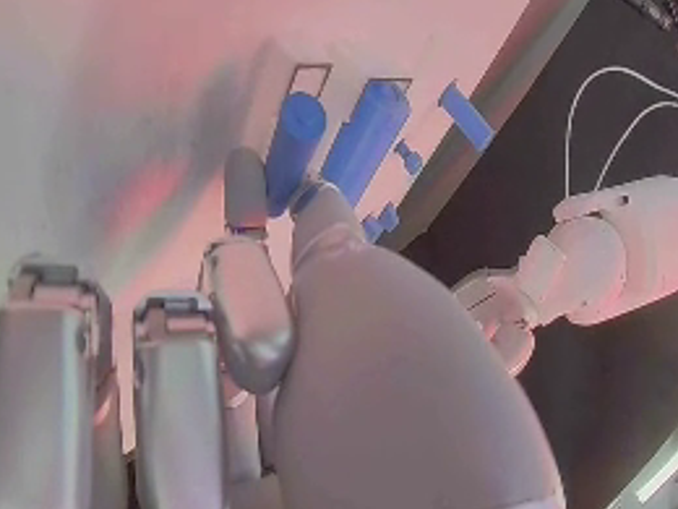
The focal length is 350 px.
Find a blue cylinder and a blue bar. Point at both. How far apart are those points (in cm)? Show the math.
Blue cylinder: pixel (382, 108), depth ≈ 13.2 cm
Blue bar: pixel (473, 126), depth ≈ 22.1 cm
Gap in the image plane ≈ 8.6 cm
Depth gap = 22.1 - 13.2 = 8.9 cm
Distance = √(gap in the image plane² + depth gap²) = √(8.6² + 8.9²) = 12.4 cm
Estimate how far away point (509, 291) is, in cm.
34.1
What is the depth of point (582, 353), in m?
0.80
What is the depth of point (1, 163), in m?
0.07
